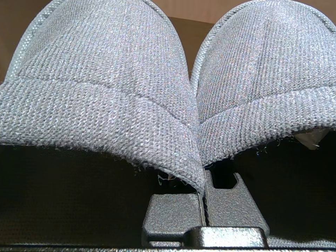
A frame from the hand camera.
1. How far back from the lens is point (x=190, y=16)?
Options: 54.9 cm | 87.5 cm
54.9 cm
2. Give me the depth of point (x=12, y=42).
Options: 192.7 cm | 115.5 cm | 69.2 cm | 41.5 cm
69.2 cm
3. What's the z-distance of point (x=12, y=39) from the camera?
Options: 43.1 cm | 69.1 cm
69.1 cm
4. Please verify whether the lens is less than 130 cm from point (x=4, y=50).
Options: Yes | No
Yes
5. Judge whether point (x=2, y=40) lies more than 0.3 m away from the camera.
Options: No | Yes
Yes
